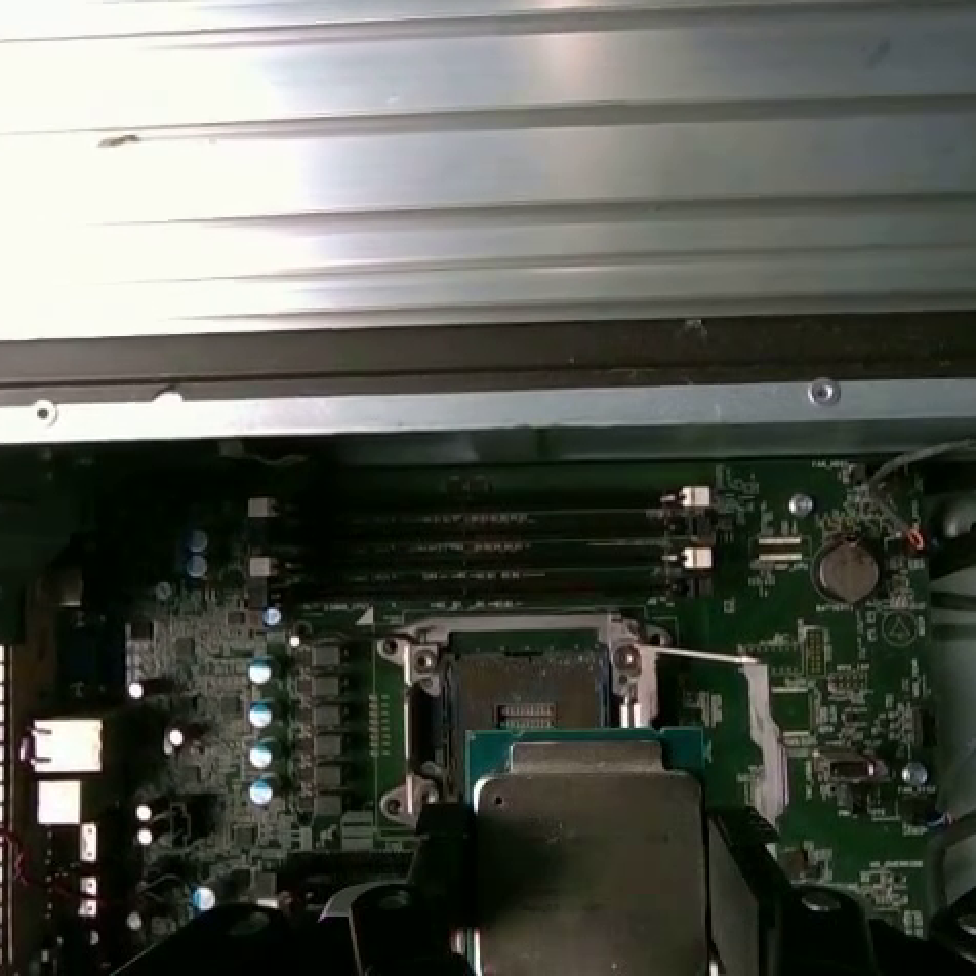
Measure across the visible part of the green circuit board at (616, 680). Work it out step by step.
Real size ≈ 28.5 cm
Edge pixels: (130, 651), (930, 699)
Size in pixels = √((930 − 130)² + (699 − 651)²) = 801 px
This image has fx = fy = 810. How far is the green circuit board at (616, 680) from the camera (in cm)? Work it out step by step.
Depth = focal length × real size / size in pixels = 810 × 28.5 / 801 = 28.8 cm
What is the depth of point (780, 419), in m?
0.141
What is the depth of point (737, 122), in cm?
31.7
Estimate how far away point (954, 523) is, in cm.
29.8
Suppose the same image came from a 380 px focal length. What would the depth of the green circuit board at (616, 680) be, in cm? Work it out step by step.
Depth = focal length × real size / size in pixels = 380 × 28.5 / 801 = 13.5 cm
